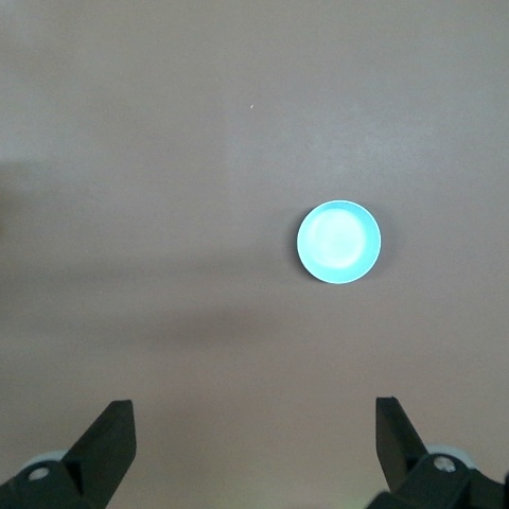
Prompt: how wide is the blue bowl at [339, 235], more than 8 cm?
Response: yes

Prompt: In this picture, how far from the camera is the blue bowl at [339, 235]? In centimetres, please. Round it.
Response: Maybe 62 cm.

